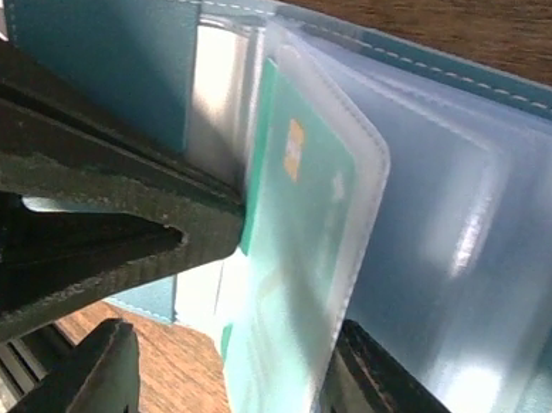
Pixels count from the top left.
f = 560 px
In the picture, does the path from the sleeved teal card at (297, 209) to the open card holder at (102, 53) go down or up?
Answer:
Up
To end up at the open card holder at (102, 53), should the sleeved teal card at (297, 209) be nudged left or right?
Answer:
Left
